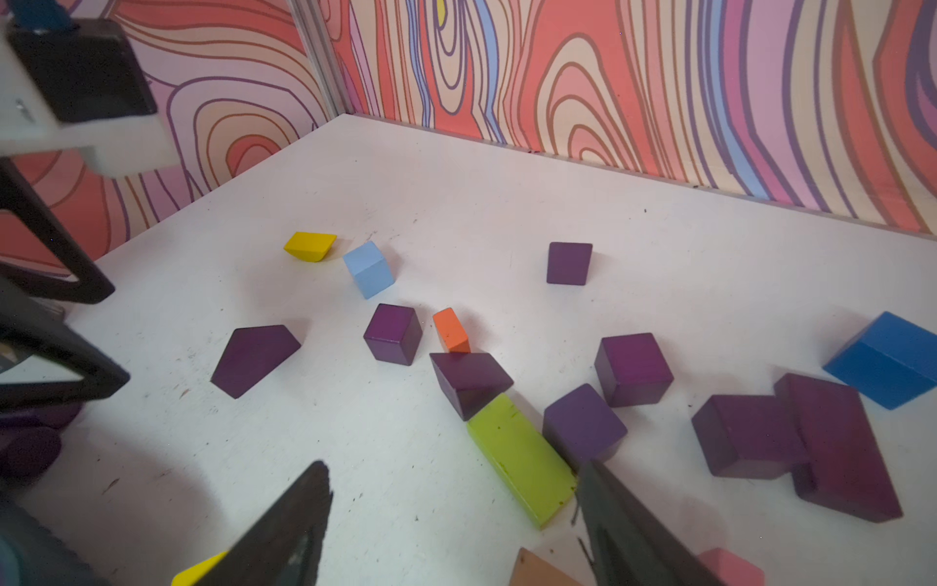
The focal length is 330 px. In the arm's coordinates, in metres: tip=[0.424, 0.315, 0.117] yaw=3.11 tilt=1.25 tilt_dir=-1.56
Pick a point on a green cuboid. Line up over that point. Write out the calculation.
Green cuboid: at (522, 458)
Where the gripper would land: (480, 551)
Error right in the picture ≈ 0.026 m
Error up in the picture ≈ 0.035 m
Picture right, in the arm's axes = (cos(yaw), sin(yaw)) = (cos(3.11), sin(3.11)) = (-1.000, 0.032)
Picture up, in the arm's axes = (-sin(yaw), cos(yaw)) = (-0.032, -1.000)
Move = error right * picture right + error up * picture up = 0.026 * (-1.000, 0.032) + 0.035 * (-0.032, -1.000) = (-0.027, -0.034) m
Target = tip + move = (0.424, 0.315) + (-0.027, -0.034) = (0.397, 0.281) m
Length of the move = sqrt((-0.027)^2 + (-0.034)^2) = 0.043 m
Already lined up (within 0.02 m)? 0.043 >= 0.02, so no
